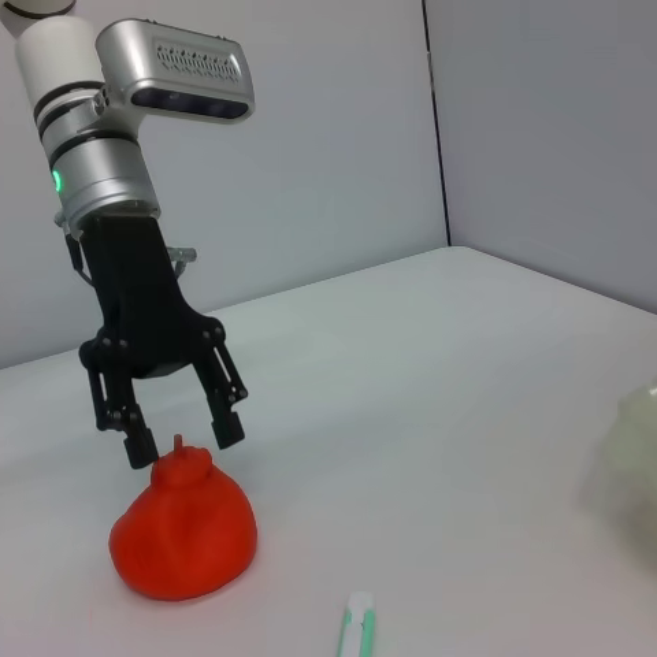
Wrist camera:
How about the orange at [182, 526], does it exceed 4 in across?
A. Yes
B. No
B.
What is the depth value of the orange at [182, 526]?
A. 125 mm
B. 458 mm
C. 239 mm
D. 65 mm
B.
